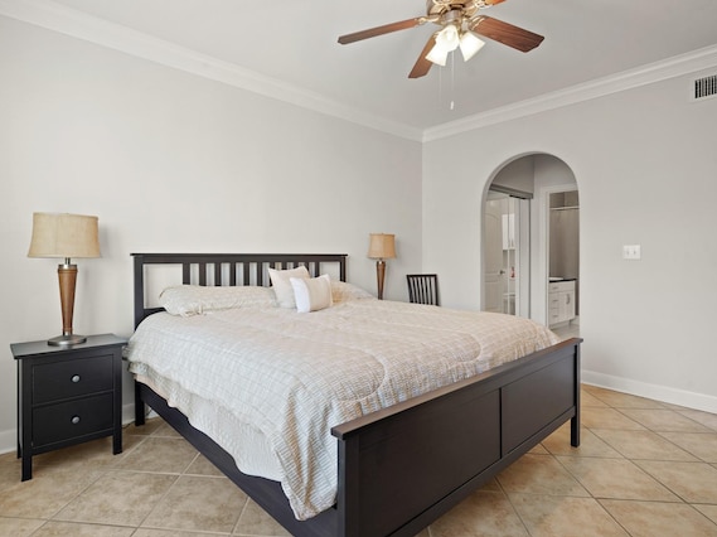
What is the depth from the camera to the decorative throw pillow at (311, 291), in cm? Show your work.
Opposite edges: (293, 295), (332, 292)
Real size across the view ≈ 27.6 cm
Size in pixels = √((332 − 293)² + (295 − 292)²) = 39 px
Focal length ≈ 410 px
Distance from the camera = focal length × real size ÷ size in pixels = 410 × 27.6 ÷ 39 = 290.2 cm
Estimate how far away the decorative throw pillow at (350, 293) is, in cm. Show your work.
Opposite edges: (332, 301), (374, 296)
Real size across the view ≈ 36.7 cm
Size in pixels = √((374 − 332)² + (301 − 296)²) = 42 px
Distance from the camera = focal length × real size ÷ size in pixels = 410 × 36.7 ÷ 42 = 358.3 cm
